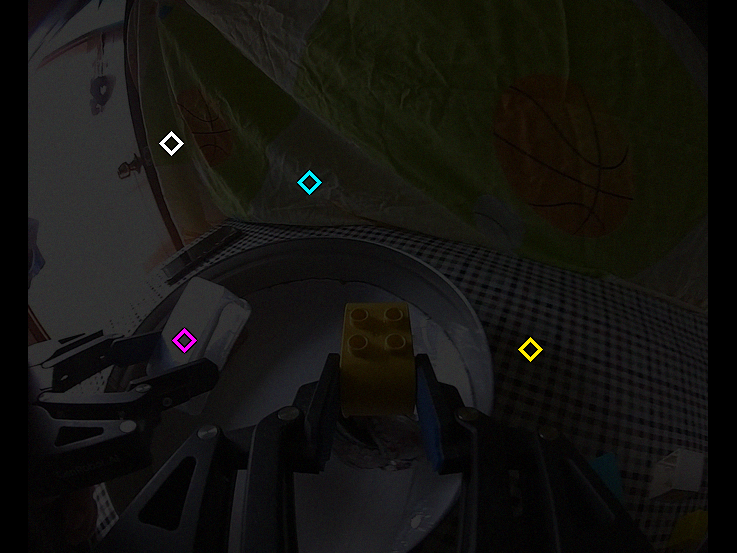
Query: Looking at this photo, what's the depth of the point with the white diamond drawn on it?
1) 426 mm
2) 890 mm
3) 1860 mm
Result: 1) 426 mm
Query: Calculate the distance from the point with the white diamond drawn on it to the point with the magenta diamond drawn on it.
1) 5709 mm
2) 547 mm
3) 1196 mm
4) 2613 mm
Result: 2) 547 mm
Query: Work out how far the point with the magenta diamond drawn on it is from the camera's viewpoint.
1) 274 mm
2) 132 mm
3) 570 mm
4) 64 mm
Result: 2) 132 mm
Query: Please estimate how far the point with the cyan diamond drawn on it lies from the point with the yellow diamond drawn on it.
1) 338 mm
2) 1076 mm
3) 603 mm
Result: 1) 338 mm
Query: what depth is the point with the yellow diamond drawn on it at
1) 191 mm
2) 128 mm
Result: 1) 191 mm
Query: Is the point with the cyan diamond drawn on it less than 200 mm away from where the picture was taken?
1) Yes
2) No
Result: 2) No
